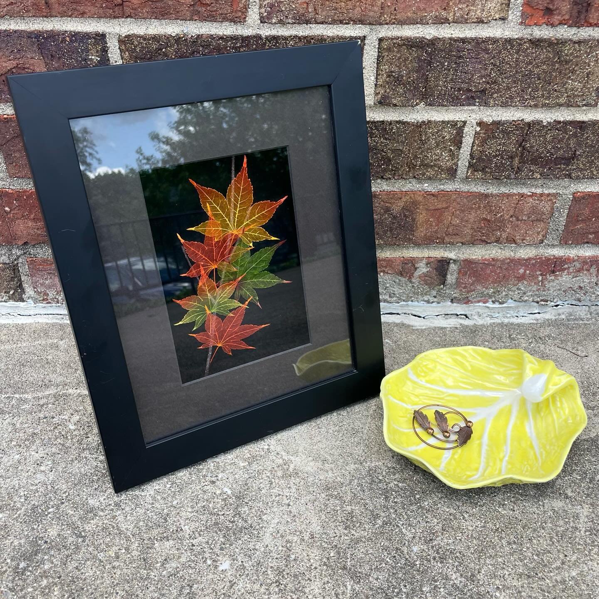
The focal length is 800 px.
<question>What's the as-the-crow-flies distance from the black picture frame located at x=87, y=263 to the pressed maple leaf artwork located at x=227, y=264 (cm)? Just the number.</question>
<answer>11</answer>
<question>Estimate how far from the lens the brooch circular wire is. Measure in cm. Just the number.</question>
<answer>62</answer>
<question>what depth is the framed art leaning at
Measure in cm. Just the number.</question>
<answer>59</answer>
<question>The black picture frame and the weathered brick located at x=210, y=44: which is further from the camera?</question>
<answer>weathered brick</answer>
<question>which one closer to camera, the spot at x=259, y=385 or the spot at x=62, y=105?</question>
<answer>spot at x=62, y=105</answer>
<question>How far away does the yellow ceramic dish sit from the point where this was shot (cm)? Just the number.</question>
<answer>64</answer>
<question>Where along the depth axis is the spot at x=233, y=317, counting from the camera (cm)? Just the number.</question>
<answer>62</answer>
<question>dist the brooch circular wire located at x=443, y=427 to the weathered brick located at x=210, y=44 (cm)? Just the number.</question>
<answer>37</answer>
